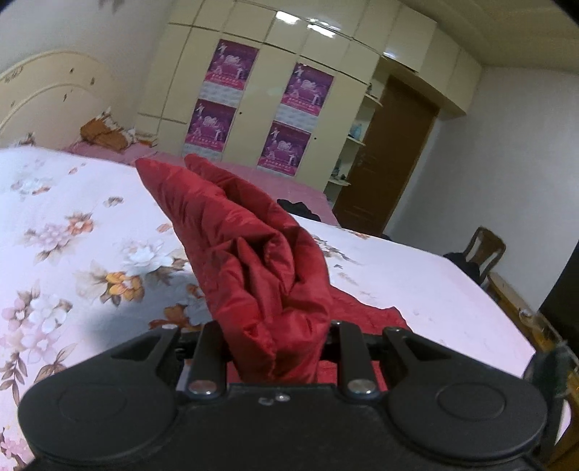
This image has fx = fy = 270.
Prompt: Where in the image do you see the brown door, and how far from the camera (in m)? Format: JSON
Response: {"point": [391, 159], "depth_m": 3.04}

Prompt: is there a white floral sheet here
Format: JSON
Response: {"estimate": true}

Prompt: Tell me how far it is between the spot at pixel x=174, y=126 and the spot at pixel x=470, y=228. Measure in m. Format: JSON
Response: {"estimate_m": 3.07}

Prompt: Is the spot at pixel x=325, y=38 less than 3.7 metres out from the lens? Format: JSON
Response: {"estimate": true}

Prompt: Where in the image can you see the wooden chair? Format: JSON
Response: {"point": [485, 253]}

